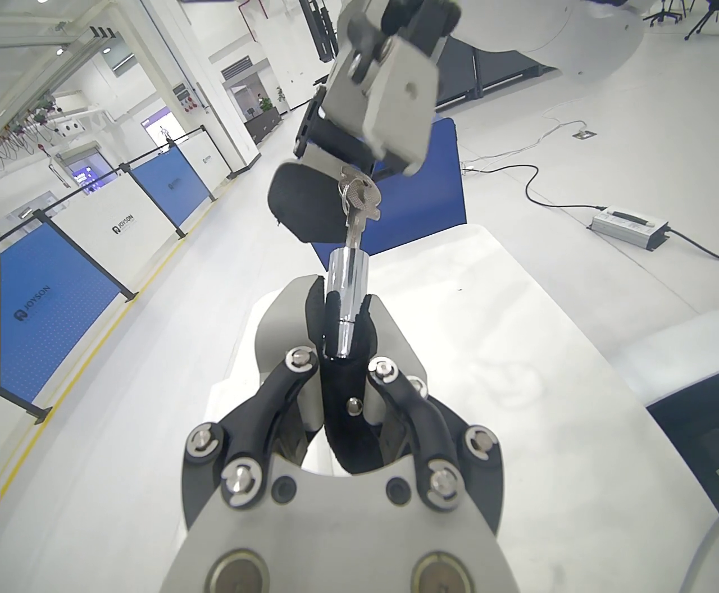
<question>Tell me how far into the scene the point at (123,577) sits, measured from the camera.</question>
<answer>87.8 centimeters</answer>
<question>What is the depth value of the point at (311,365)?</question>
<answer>9.1 centimeters</answer>
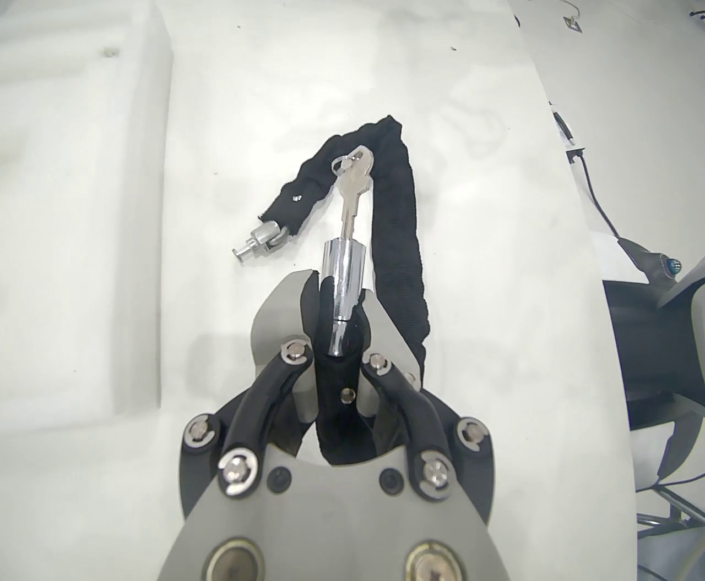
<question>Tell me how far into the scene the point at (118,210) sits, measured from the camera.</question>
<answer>13.3 centimeters</answer>
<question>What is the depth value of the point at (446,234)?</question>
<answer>21.1 centimeters</answer>
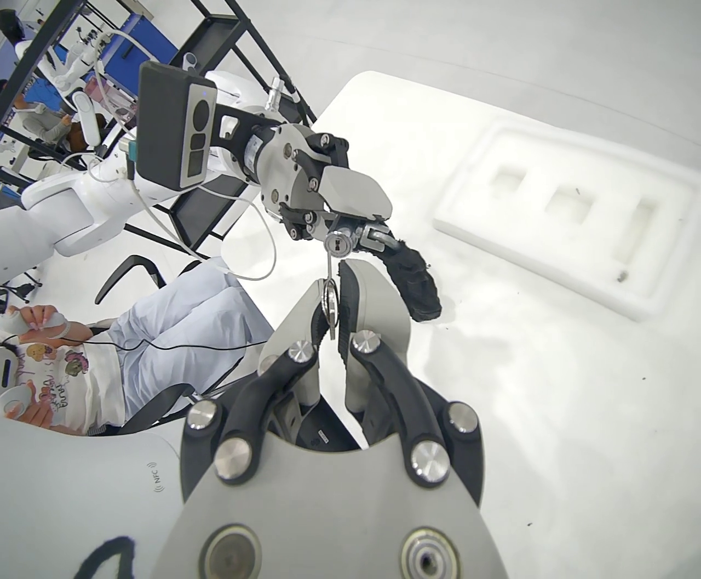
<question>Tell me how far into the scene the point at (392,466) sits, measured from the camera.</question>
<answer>5.8 centimeters</answer>
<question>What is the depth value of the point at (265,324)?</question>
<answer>77.8 centimeters</answer>
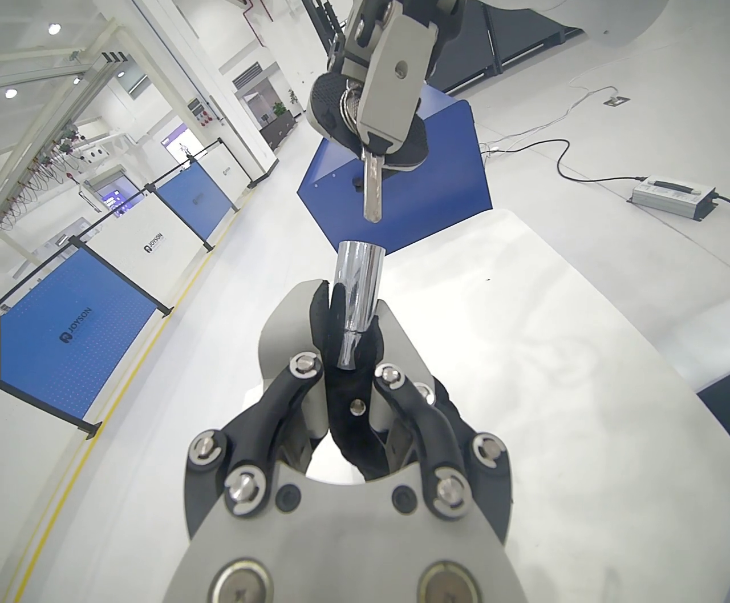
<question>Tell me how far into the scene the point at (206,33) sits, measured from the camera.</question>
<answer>466.8 centimeters</answer>
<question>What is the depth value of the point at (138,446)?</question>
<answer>172.5 centimeters</answer>
